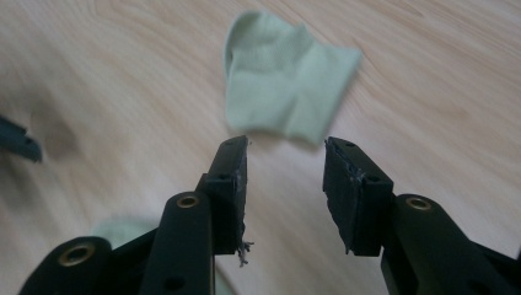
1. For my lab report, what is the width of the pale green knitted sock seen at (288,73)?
Roughly 9.0 cm.
